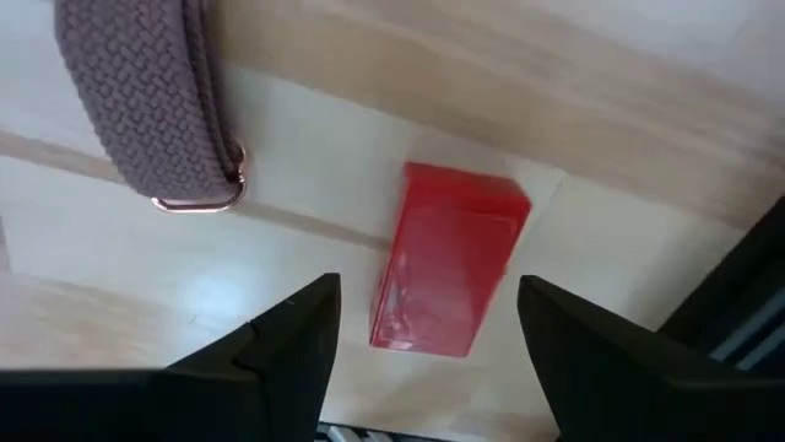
As a shutter curtain closes across the frame starting from the right, which is hidden last, the strap seen at (135, 48) or the red block seen at (464, 209)? Format: JSON -> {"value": "the strap"}
If I add a logo on one half, which half keeps it off the strap seen at (135, 48), left or right? Format: JSON -> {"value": "right"}
If the photo is rotated 90 degrees clockwise, which ends up farther left: the strap seen at (135, 48) or the red block seen at (464, 209)? Format: JSON -> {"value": "the red block"}
Scanning this photo from top to bottom, which of the strap seen at (135, 48) or the red block seen at (464, 209) do you reach last? Format: JSON -> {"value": "the red block"}
